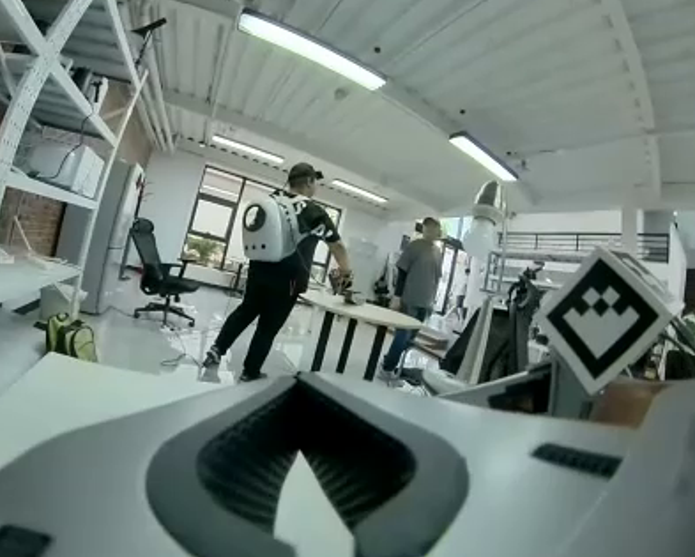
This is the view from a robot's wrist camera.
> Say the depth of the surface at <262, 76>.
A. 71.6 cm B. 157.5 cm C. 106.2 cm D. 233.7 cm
D. 233.7 cm
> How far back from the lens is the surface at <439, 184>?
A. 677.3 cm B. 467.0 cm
B. 467.0 cm
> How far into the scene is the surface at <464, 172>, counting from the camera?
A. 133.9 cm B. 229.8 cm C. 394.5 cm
C. 394.5 cm
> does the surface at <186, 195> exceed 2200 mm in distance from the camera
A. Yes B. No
A. Yes
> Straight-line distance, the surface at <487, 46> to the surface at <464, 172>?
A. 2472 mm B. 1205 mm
A. 2472 mm
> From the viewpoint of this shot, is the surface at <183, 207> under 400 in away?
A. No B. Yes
B. Yes
